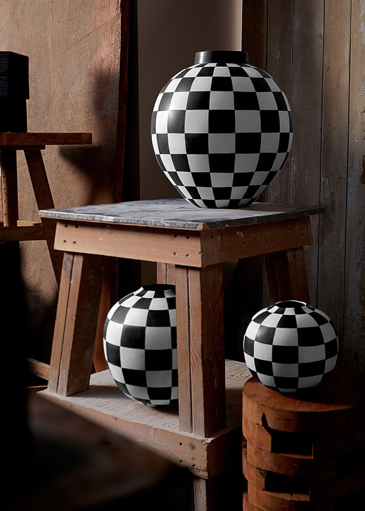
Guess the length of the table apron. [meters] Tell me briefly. 0.60m end to end.
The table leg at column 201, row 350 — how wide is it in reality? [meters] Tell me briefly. Around 0.10m across.
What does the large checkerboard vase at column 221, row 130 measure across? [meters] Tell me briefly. About 0.33m across.
